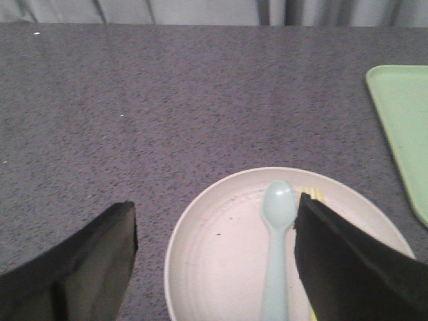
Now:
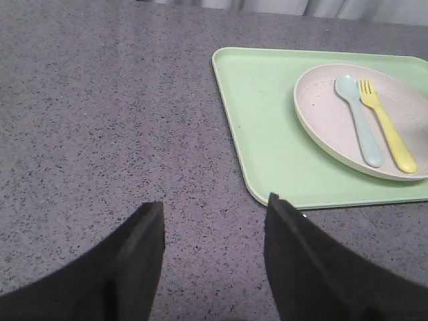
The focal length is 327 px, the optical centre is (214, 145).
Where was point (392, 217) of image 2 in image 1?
out of view
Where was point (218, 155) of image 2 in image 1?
[377, 175]
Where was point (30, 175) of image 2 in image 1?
[205, 178]
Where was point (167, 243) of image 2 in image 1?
hidden
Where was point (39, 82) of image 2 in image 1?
[208, 101]
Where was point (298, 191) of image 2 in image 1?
out of view
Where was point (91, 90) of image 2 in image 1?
[250, 108]
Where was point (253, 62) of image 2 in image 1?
[413, 80]
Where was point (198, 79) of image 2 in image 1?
[351, 97]
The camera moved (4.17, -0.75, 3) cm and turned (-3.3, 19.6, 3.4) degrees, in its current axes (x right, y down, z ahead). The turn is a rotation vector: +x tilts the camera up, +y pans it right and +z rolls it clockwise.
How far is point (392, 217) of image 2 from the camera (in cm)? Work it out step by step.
In image 1: out of view, so can't triangulate
Depth ≈ 33.9 cm
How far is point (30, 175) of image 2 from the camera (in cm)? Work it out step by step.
In image 1: (205, 178)
Lens distortion: small
Corrected for the turn = (205, 178) rotated by (3.3, -19.6, -3.4) degrees = (89, 165)
Disparity in x = 89 − 30 = 59 px
Pixels from centre = 89 − 214 = -125 px
Depth = (focal length × move right − pixels from centre × move ahead) / disparity = (327 × 4.17 − (-125) × 3) / 59 = (1363.59 − (-375)) / 59 = 1738.59 / 59 = 29.5 cm
